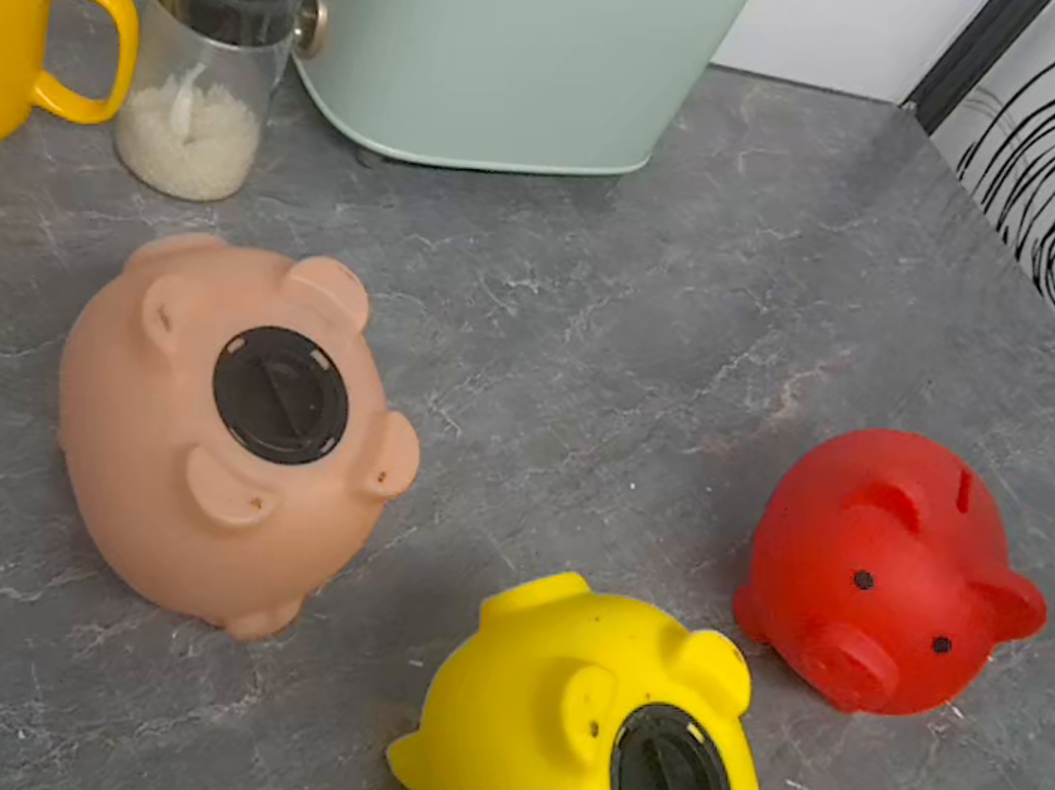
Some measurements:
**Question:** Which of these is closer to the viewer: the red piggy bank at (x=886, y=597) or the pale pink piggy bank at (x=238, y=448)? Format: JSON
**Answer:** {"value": "pale pink piggy bank"}

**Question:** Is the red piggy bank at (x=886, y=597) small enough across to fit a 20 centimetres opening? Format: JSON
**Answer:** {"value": true}

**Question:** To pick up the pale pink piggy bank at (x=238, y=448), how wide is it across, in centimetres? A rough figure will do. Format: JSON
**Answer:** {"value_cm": 11}

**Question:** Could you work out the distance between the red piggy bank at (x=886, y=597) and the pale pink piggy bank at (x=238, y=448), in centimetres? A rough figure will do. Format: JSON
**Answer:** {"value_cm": 26}

